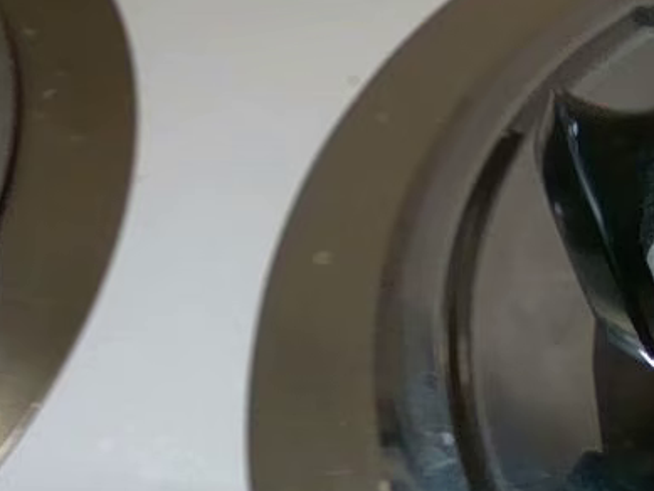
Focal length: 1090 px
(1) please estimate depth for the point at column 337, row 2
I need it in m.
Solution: 0.297
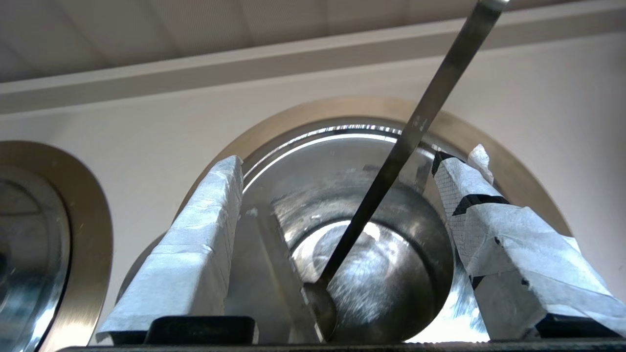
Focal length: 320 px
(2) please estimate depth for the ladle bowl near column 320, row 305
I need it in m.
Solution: 0.214
